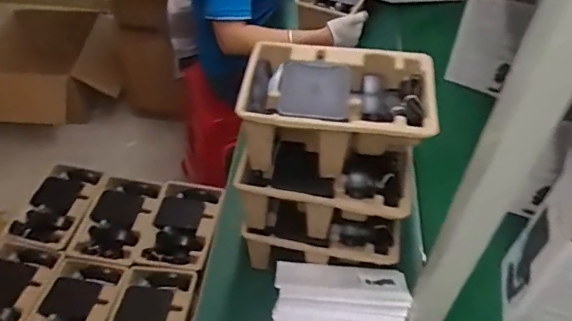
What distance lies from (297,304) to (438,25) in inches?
41.84

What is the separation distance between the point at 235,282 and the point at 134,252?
1.124 feet

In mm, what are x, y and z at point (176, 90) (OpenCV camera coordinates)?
(-419, -269, 1890)

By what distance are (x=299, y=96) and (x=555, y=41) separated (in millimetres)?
300

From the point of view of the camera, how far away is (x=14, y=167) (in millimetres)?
2044

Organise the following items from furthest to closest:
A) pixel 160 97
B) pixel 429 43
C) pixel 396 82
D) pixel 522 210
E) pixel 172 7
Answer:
pixel 160 97, pixel 172 7, pixel 429 43, pixel 522 210, pixel 396 82

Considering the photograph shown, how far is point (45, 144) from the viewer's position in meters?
2.060

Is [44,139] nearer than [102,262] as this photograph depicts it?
No

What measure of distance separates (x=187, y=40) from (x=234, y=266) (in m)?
1.151

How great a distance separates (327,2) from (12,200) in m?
1.643

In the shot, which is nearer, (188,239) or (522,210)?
(522,210)

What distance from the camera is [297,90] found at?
58.6 cm

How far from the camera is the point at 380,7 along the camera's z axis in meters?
1.378

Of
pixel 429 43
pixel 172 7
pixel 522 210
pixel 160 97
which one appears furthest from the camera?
pixel 160 97

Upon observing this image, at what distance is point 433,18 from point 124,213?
1011 mm

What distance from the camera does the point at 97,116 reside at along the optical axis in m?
2.072

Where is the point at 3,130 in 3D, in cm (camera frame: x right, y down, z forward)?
(-114.1, -11.9, 200.3)

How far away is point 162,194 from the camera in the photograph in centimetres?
115.4

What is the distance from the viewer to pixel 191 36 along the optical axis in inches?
67.62

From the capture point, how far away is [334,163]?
0.608 m

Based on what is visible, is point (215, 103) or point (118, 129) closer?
point (215, 103)

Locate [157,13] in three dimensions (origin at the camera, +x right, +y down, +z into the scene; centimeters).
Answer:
(-45.3, -51.8, 174.0)

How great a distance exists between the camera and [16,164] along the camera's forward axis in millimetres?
2045
